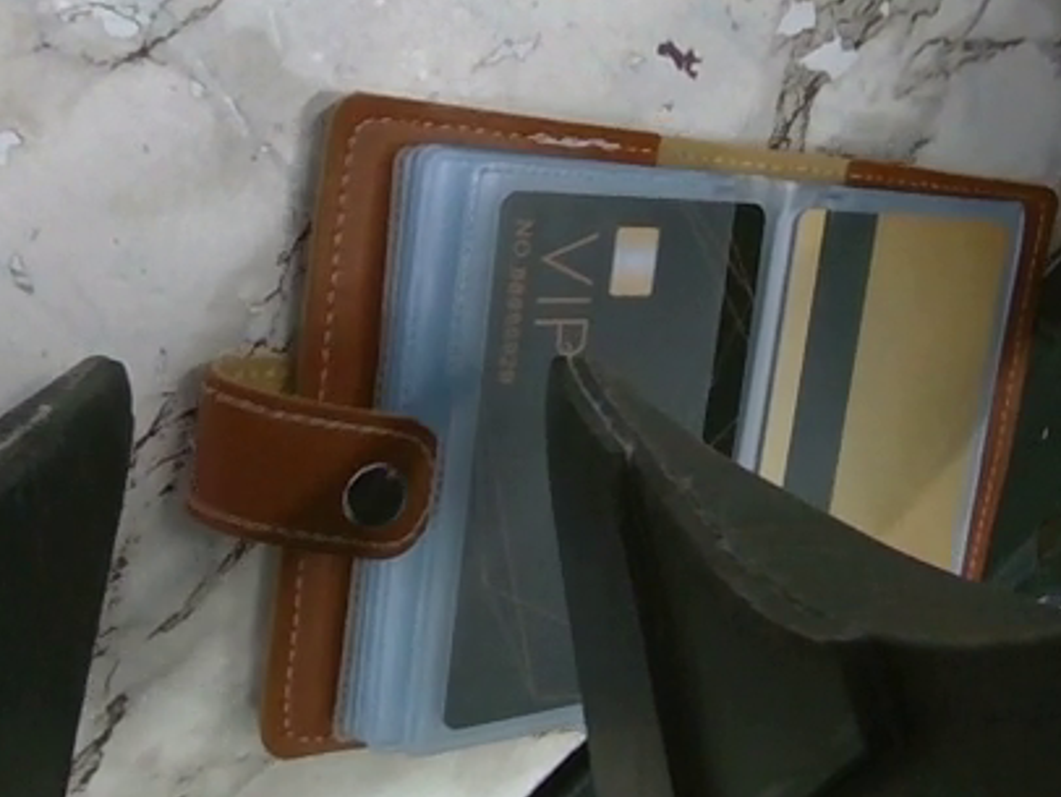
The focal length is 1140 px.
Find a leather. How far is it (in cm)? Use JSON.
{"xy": [283, 448], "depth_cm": 16.1}
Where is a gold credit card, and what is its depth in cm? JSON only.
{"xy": [897, 273], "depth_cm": 20.8}
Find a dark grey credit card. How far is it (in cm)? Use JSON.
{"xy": [628, 273], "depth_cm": 18.4}
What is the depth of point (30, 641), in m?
0.103
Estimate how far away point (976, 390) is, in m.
0.223
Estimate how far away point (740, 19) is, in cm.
19.7
